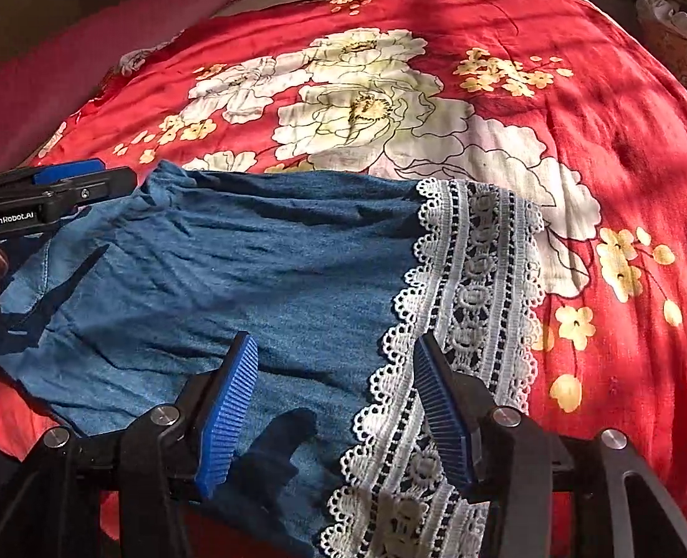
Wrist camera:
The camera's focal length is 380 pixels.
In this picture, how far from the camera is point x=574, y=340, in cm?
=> 16.3 cm
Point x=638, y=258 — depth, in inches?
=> 6.8 in
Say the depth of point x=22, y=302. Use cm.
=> 25.4 cm
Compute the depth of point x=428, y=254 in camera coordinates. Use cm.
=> 18.9 cm
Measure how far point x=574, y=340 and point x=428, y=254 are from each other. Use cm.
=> 8.8 cm
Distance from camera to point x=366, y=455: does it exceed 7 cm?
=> yep
